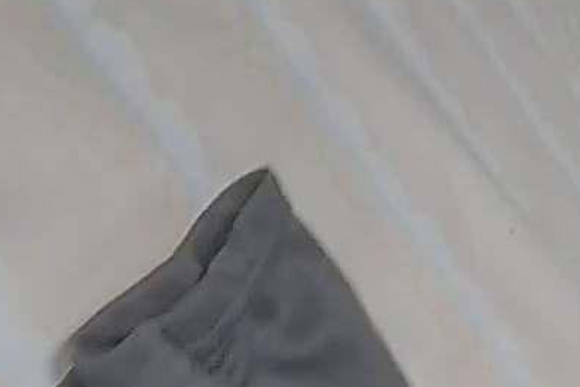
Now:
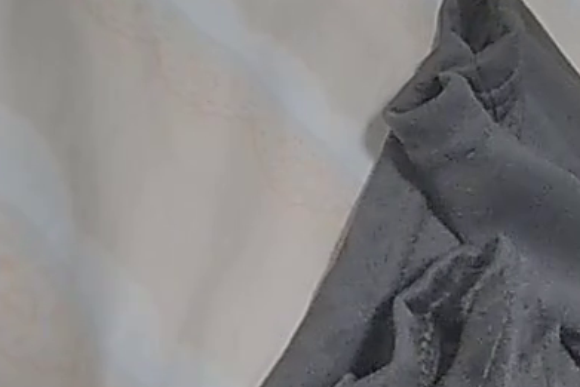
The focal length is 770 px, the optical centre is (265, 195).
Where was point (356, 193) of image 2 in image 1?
out of view
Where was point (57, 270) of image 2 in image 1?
out of view
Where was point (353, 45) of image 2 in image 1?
[74, 245]
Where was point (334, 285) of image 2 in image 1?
out of view
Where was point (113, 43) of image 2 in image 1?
out of view
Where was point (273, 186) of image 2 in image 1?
out of view
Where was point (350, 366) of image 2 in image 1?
out of view
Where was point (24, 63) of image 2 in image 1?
out of view
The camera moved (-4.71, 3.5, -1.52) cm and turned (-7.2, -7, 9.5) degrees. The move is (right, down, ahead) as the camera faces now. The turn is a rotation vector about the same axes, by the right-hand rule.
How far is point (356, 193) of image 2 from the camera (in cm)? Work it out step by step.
In image 1: out of view, so can't triangulate
Depth ≈ 18.5 cm
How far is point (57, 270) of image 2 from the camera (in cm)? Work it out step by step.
In image 1: out of view, so can't triangulate
Depth ≈ 13.3 cm
